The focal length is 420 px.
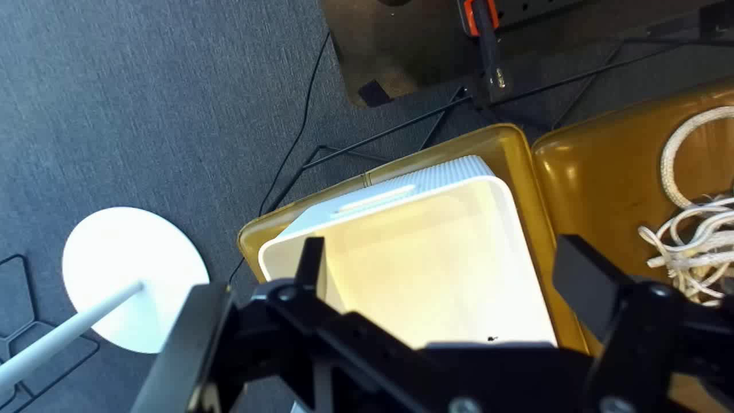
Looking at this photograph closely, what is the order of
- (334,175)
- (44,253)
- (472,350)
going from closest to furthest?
(472,350) → (334,175) → (44,253)

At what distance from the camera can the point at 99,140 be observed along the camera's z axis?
145.4 centimetres

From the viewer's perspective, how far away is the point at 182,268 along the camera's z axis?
1531 mm

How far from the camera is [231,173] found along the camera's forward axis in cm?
143.0

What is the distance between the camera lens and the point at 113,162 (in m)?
1.470

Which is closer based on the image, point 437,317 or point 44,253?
point 437,317

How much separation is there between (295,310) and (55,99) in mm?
1731

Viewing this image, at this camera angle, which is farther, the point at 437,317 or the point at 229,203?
the point at 229,203

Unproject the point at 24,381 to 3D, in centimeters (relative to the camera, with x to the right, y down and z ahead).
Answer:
(-144.2, 73.7, 177.7)

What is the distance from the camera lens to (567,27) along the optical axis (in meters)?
0.489

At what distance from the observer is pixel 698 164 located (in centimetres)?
54.8

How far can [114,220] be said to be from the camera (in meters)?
1.514

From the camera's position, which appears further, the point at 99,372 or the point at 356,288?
the point at 99,372

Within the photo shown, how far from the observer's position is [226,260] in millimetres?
1519

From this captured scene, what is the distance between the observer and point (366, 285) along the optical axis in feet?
2.127

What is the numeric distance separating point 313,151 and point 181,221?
55.3cm

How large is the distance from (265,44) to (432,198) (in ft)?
3.111

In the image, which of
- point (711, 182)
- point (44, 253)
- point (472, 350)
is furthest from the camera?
point (44, 253)

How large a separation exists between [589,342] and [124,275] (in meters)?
1.543

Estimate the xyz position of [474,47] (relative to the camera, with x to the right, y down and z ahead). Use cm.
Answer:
(12.1, -18.0, 47.5)

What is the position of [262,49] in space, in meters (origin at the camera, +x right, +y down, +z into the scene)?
(-0.323, -0.491, 1.305)

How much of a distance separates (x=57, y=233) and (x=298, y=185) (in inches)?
37.42

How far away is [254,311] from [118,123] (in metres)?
1.575
